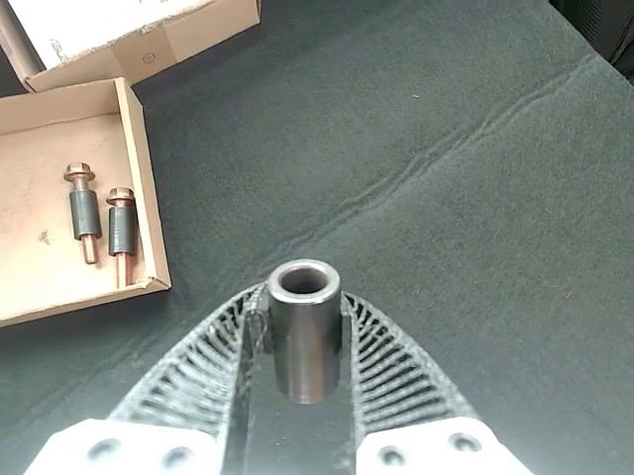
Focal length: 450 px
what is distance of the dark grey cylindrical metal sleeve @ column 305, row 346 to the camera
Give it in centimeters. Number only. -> 11.9
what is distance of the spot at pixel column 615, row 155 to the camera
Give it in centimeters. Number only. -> 35.9
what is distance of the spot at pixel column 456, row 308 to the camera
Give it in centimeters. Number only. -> 32.4
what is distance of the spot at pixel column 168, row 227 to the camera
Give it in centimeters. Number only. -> 33.8
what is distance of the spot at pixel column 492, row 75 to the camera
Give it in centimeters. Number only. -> 37.9
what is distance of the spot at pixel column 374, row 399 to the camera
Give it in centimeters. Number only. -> 8.9
